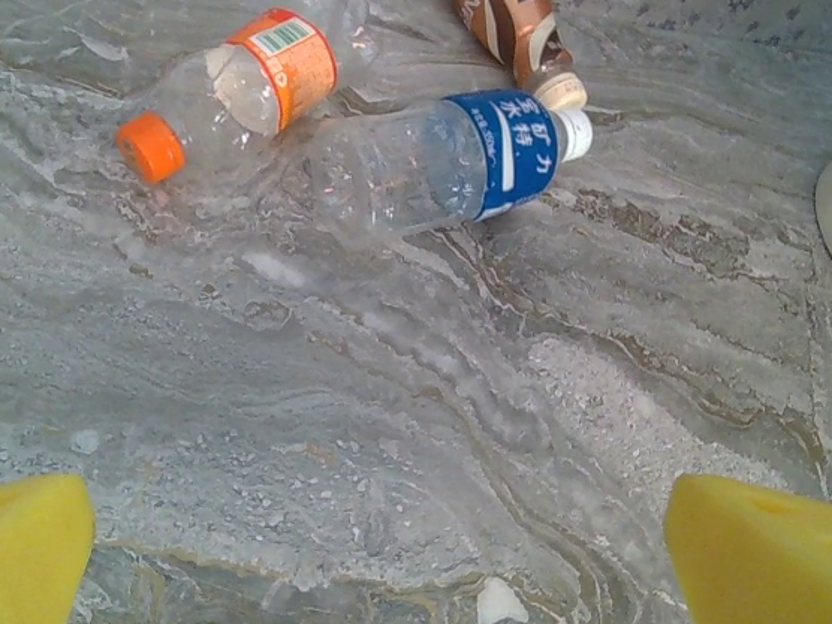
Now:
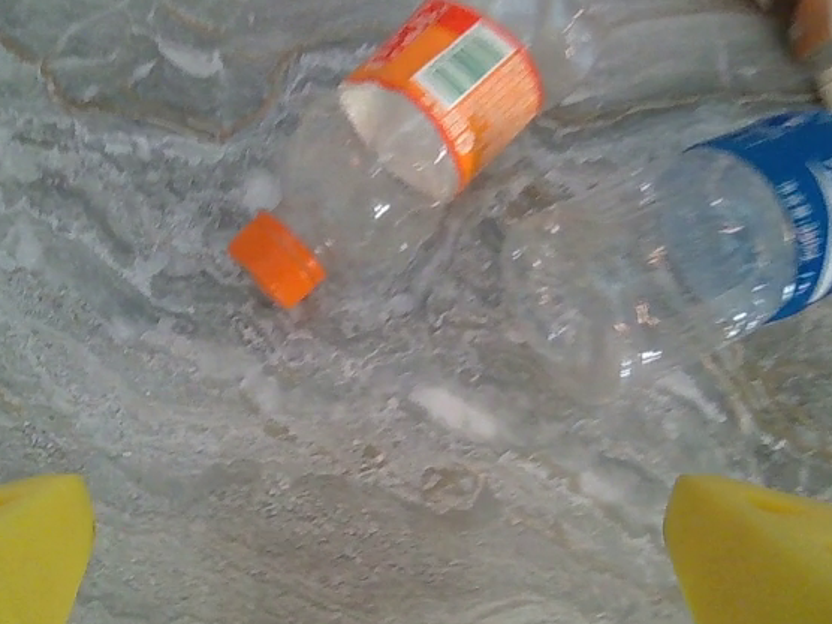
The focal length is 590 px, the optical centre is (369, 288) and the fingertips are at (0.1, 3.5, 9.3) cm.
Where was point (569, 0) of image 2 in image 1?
[354, 17]
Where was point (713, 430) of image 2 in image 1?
[460, 294]
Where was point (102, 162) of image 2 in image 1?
[28, 100]
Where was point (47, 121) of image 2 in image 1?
out of view
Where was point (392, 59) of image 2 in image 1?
[239, 33]
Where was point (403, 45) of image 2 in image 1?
[246, 28]
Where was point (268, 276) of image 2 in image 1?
[143, 146]
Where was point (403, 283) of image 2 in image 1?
[244, 190]
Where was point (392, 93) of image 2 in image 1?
[235, 46]
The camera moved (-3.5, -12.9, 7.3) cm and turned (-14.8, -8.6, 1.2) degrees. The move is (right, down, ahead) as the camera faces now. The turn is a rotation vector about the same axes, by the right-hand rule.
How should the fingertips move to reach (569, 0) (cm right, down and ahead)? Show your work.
In image 1: (354, 17)
Lens distortion: small
Corrected for the turn = (354, 17) rotated by (14.8, 8.6, -1.2) degrees = (440, -202)
Shift in y = -202 - 0 = -202 px
Pixels from centre = -202 - 288 = -490 px
Depth = (focal length × move down - pixels from centre × move ahead) / shift = (590 × (-12.9) - (-490) × 7.3) / (-202) = (-7611 - (-3577)) / (-202) = -4034 / (-202) = 20.0 cm
Right of the camera ≈ 6.9 cm
Down from the camera ≈ -9.9 cm
Offset = (right, down, depth) - fingertips = (6.9, -9.9, 20.0) - (0.1, 3.5, 9.3) = (6.8, -13.4, 10.7) cm
Between the fingers? no
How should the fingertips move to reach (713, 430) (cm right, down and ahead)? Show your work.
In image 1: (460, 294)
Lens distortion: small
Corrected for the turn = (460, 294) rotated by (14.8, 8.6, -1.2) degrees = (557, 133)
Shift in y = 133 - 430 = -297 px
Pixels from centre = 133 - 288 = -155 px
Depth = (focal length × move down - pixels from centre × move ahead) / shift = (590 × (-12.9) - (-155) × 7.3) / (-297) = (-7611 - (-1131.5)) / (-297) = -6479.5 / (-297) = 21.8 cm
Right of the camera ≈ 12.9 cm
Down from the camera ≈ 5.3 cm
Offset = (right, down, depth) - fingertips = (12.9, 5.3, 21.8) - (0.1, 3.5, 9.3) = (12.8, 1.8, 12.5) cm
Between the fingers? no
